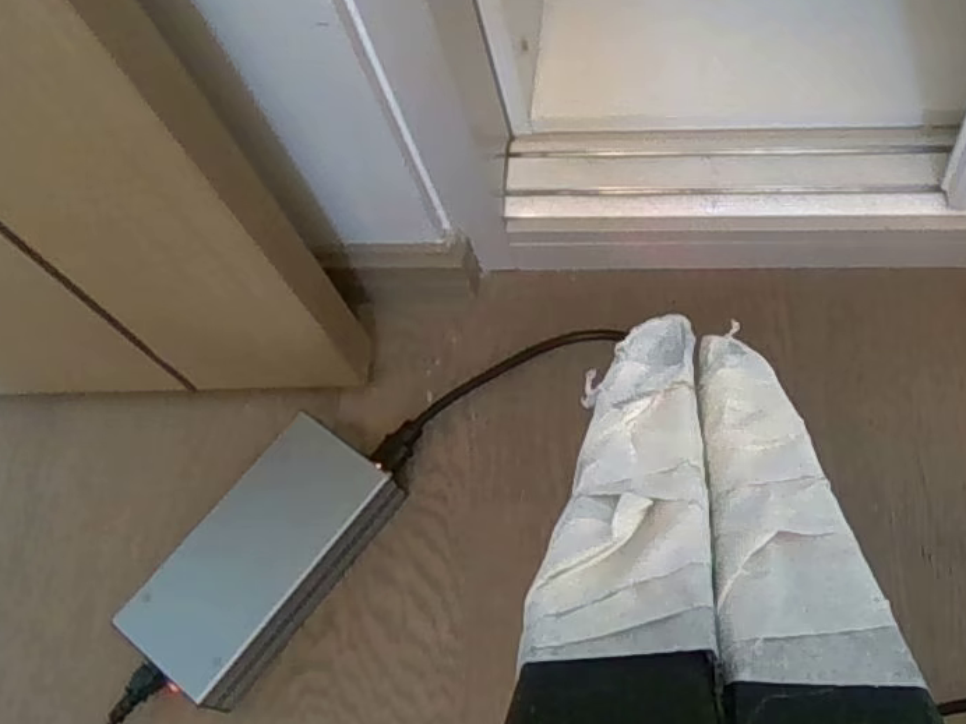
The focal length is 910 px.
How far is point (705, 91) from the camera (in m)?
0.813
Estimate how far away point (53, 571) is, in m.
0.754
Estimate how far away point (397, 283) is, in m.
0.809
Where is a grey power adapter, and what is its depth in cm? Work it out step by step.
Pixel: (224, 603)
Edge pixels: (164, 672), (359, 455)
Span in the image = √((359 - 164)² + (672 - 455)²) = 292 px
True span ≈ 20.4 cm
Distance = focal length · true span / span in the image = 910 · 20.4 / 292 = 63.6 cm
